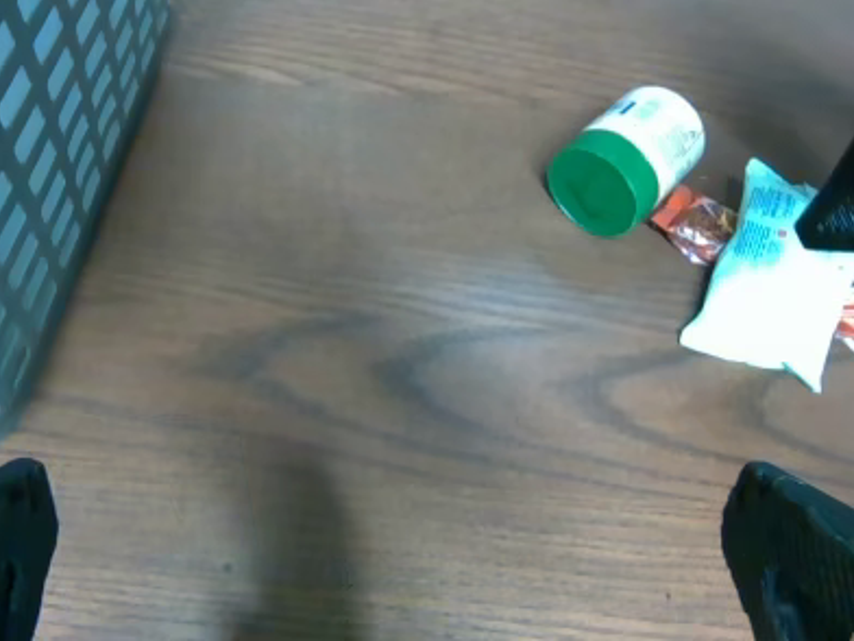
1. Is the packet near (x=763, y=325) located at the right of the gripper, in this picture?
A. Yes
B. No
A.
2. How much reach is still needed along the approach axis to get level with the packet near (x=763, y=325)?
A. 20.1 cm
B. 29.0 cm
B.
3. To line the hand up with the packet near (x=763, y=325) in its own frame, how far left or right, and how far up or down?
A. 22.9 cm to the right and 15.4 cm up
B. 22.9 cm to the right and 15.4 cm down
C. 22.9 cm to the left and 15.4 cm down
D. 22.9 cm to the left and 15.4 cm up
B.
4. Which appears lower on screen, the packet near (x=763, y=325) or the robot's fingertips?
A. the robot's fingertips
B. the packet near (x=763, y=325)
A.
